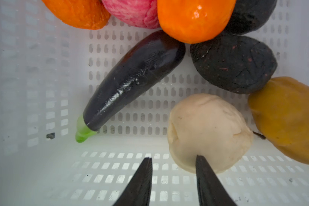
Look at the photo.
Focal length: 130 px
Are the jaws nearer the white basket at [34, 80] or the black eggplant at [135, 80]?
black eggplant
